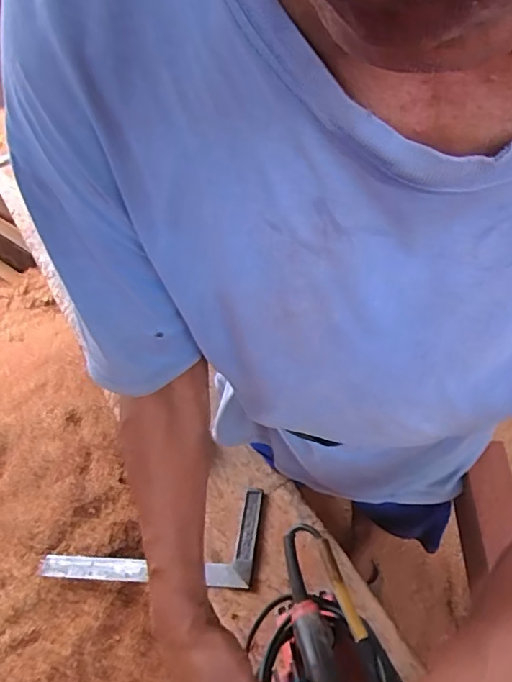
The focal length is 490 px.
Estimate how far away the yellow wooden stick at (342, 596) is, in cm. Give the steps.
Edges: (319, 539), (362, 640)
Physical span ≈ 12.0 cm
Apparent span = √((362 - 319)² + (640 - 539)²) = 110 px
Distance from the camera = focal length · physical span / apparent span = 490 · 12.0 / 110 = 53.5 cm
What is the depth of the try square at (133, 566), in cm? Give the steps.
Edges: (44, 557), (254, 569)
Physical span ≈ 30.2 cm
Apparent span = √((254 - 44)² + (569 - 557)²) = 210 px
Distance from the camera = focal length · physical span / apparent span = 490 · 30.2 / 210 = 70.5 cm
